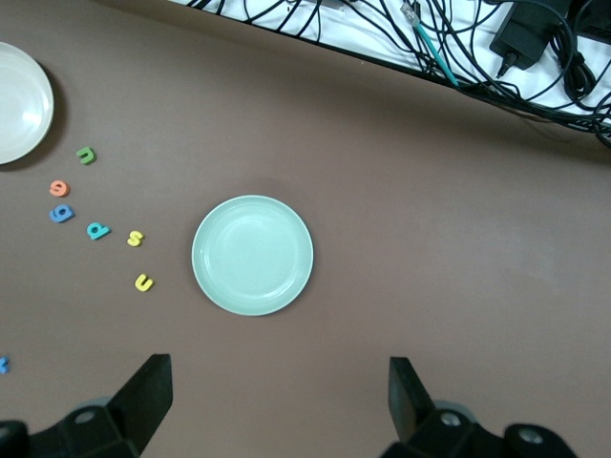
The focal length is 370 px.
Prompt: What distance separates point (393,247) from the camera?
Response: 25.6 in.

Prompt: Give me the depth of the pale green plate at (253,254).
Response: 24.7 in.

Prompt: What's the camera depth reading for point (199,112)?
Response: 24.8 in.

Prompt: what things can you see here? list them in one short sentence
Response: there's a mint green plate, part of a white plate, some small colorful letters, a bunch of cables with a black adapter, and two black gripper parts.

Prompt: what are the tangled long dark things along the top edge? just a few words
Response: black cables

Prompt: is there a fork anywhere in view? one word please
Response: no

